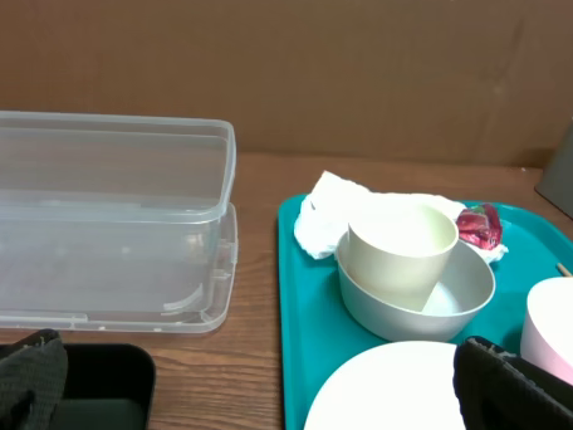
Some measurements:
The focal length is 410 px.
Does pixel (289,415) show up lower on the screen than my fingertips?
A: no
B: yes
B: yes
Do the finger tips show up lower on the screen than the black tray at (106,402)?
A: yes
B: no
B: no
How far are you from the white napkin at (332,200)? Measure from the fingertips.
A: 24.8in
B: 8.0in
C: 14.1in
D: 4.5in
C: 14.1in
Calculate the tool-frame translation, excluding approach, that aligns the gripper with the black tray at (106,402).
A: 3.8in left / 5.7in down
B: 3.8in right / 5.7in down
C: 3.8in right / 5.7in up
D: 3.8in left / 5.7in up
A: 3.8in left / 5.7in down
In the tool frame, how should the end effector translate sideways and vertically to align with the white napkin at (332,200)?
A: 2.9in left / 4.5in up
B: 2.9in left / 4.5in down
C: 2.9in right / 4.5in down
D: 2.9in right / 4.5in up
C: 2.9in right / 4.5in down
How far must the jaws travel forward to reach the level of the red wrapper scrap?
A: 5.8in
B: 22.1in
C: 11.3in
C: 11.3in
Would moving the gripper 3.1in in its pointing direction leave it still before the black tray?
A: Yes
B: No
A: Yes
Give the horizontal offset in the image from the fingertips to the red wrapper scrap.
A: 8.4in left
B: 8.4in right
B: 8.4in right
